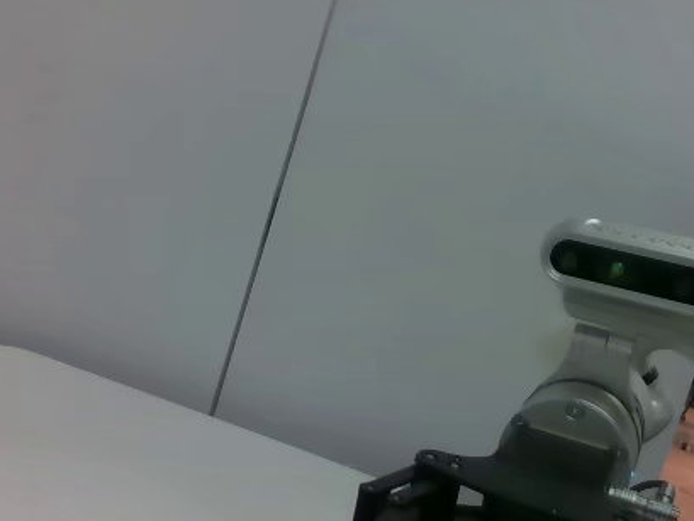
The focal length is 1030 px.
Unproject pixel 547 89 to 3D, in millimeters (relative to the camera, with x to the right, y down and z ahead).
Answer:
(166, -142, 866)

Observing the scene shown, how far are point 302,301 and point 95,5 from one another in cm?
33.1

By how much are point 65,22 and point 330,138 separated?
10.72 inches

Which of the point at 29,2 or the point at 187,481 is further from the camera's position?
the point at 29,2

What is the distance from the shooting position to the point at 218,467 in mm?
757

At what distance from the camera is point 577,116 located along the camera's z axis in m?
0.861

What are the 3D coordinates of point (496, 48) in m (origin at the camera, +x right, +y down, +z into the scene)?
(0.125, -0.178, 0.875)

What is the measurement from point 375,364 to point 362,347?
0.019m

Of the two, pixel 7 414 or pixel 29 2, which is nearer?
pixel 7 414

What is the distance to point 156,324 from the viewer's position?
937 mm

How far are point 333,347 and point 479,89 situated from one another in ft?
0.833

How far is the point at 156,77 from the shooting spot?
3.075ft

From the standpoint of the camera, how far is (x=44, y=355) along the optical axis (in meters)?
0.960

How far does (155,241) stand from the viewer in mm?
938

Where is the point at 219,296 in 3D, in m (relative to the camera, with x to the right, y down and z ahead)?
(-0.114, 0.032, 0.925)

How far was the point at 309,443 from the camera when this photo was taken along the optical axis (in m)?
0.906

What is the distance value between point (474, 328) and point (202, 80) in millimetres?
327

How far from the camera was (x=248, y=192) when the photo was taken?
919mm

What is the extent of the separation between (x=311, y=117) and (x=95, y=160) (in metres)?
0.206

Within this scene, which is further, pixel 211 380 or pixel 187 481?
pixel 211 380

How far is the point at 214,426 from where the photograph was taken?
2.840 ft
